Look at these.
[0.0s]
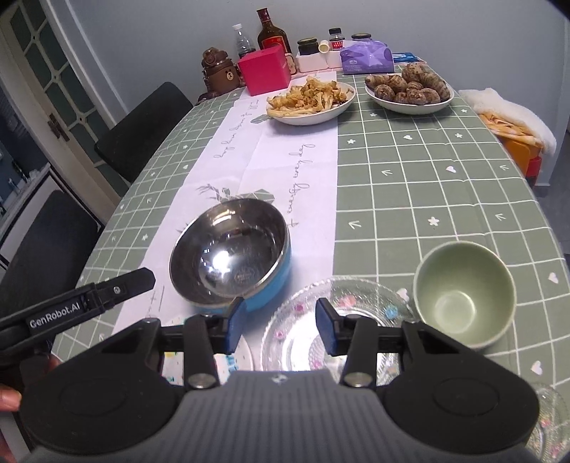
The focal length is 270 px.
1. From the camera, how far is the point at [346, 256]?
28.9 centimeters
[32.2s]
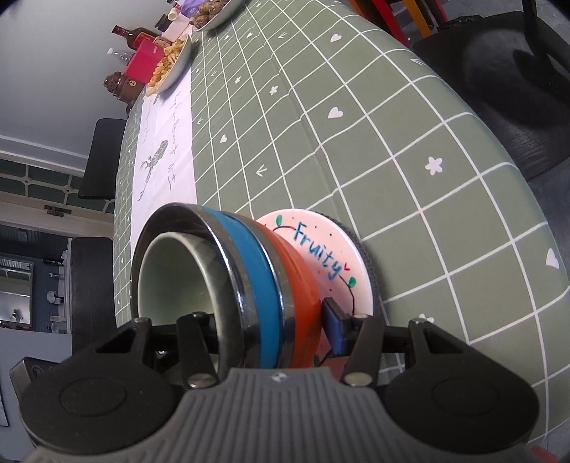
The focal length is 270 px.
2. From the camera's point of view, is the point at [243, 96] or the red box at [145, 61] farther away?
The red box at [145, 61]
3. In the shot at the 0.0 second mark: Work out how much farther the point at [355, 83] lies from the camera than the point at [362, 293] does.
32.8 centimeters
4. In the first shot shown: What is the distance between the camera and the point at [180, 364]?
25.5 centimeters
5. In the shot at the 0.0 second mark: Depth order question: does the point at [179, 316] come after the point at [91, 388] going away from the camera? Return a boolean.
True
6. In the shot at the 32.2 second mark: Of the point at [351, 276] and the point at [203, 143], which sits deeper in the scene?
The point at [203, 143]
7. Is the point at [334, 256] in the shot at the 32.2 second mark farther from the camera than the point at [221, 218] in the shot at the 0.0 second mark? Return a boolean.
False
